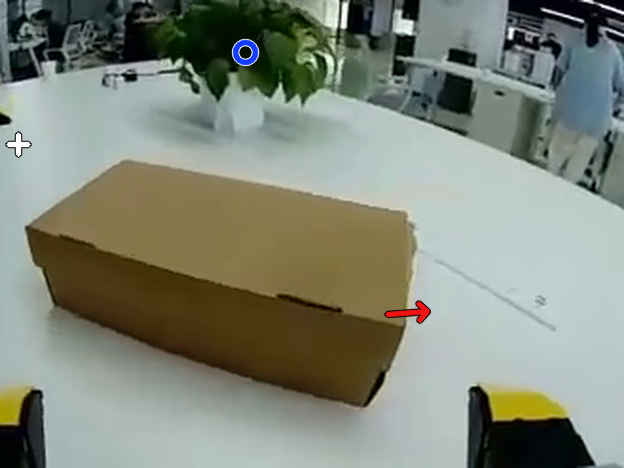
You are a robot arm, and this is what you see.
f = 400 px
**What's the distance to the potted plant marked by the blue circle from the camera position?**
673 millimetres

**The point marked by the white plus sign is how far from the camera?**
649 millimetres

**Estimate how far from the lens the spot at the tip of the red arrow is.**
385 millimetres

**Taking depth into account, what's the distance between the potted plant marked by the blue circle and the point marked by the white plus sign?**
511 millimetres

